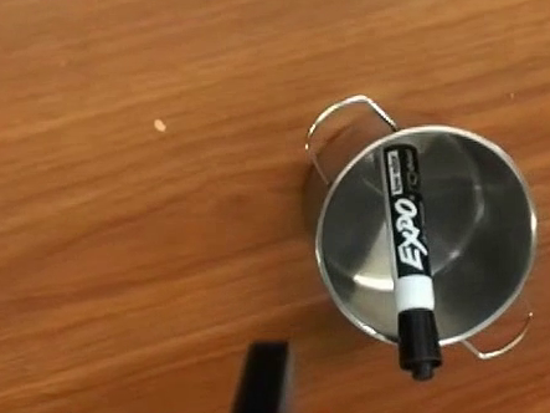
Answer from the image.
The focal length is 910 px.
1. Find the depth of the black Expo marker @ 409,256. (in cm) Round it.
The camera is 42 cm from the black Expo marker @ 409,256.
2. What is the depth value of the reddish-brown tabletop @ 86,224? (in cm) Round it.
Close to 44 cm.
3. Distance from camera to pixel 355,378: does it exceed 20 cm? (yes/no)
Yes.
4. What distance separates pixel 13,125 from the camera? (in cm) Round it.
42 cm from the camera.
